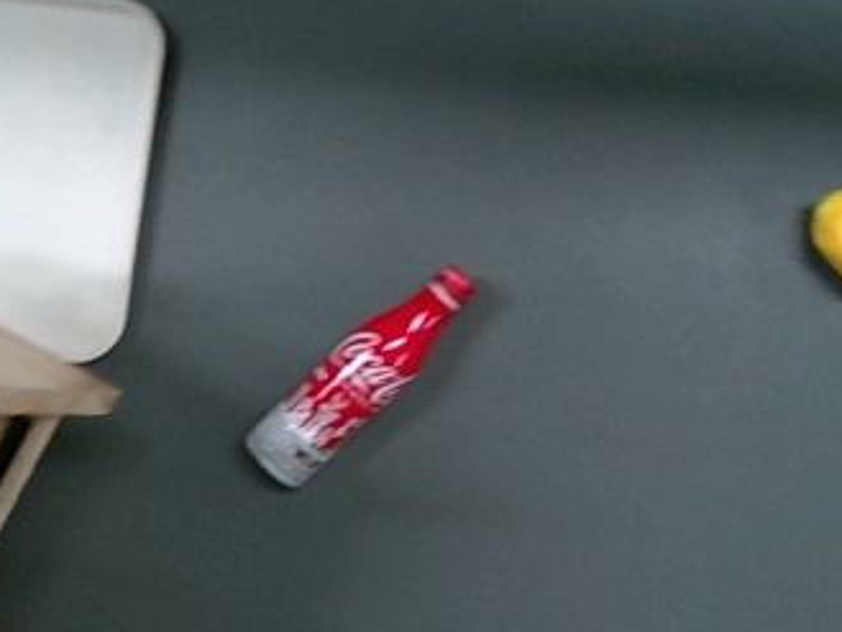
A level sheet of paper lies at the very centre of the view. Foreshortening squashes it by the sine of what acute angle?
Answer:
83°
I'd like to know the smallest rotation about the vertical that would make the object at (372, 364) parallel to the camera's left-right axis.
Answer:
44°
